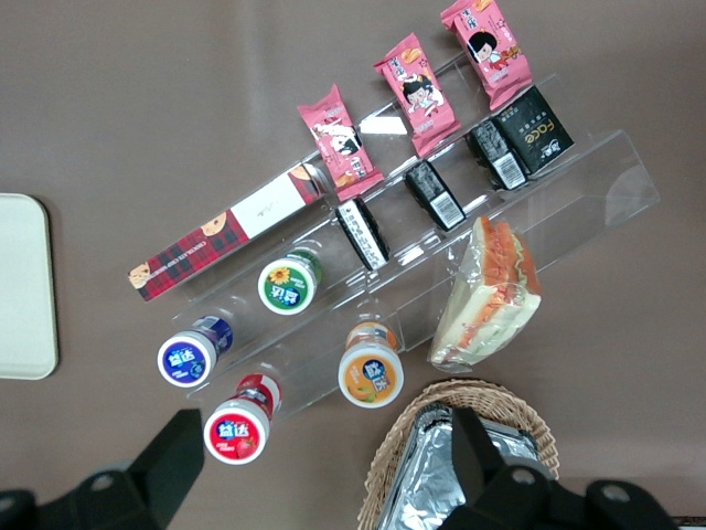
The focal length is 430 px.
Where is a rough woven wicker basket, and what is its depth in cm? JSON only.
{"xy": [441, 410], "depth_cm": 52.8}
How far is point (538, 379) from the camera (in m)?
0.589
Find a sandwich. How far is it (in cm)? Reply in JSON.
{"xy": [485, 296], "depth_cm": 32.5}
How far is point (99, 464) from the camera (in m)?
0.639
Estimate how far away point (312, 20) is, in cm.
53.1
